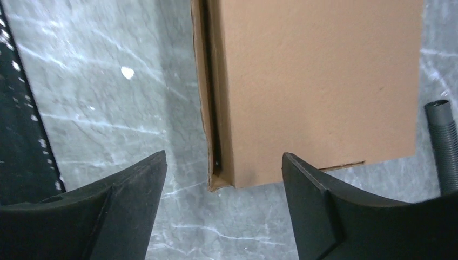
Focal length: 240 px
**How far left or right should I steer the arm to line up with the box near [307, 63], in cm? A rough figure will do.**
6 centimetres right

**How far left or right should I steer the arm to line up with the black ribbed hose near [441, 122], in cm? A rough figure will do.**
27 centimetres right

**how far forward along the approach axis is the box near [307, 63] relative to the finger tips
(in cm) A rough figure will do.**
Approximately 7 centimetres

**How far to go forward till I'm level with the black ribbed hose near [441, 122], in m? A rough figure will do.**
Approximately 0.11 metres

